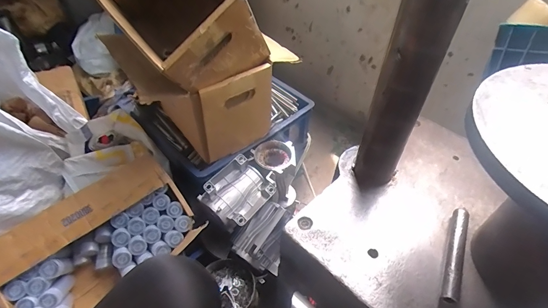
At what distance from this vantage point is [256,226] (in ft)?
2.339

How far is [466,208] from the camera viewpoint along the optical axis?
0.488 meters

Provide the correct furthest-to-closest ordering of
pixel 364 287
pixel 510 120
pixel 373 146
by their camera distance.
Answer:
pixel 373 146, pixel 364 287, pixel 510 120

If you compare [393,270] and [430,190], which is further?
[430,190]

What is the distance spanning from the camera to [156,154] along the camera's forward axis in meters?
0.855

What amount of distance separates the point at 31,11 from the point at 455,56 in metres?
1.609

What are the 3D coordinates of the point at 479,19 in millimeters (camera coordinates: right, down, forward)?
(532, -348, 825)

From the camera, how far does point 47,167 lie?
0.776m

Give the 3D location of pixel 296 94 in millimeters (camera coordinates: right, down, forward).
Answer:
(64, -174, 925)

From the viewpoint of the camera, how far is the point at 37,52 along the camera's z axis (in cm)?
141.8

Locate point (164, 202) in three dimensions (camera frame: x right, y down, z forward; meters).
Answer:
(-0.245, 0.109, 0.715)

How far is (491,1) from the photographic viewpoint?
79.4 centimetres

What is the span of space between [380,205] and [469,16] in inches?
25.59

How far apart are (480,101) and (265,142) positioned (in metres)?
0.536

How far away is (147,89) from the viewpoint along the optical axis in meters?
0.589

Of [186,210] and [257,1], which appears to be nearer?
[186,210]

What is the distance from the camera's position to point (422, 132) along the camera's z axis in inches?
23.84

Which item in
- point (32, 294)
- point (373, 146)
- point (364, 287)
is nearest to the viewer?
point (364, 287)

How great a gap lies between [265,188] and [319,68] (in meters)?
0.720

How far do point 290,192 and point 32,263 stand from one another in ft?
1.929

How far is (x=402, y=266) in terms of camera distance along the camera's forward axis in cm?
42.8

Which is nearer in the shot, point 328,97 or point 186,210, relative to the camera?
point 186,210

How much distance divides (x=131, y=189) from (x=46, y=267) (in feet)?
0.680
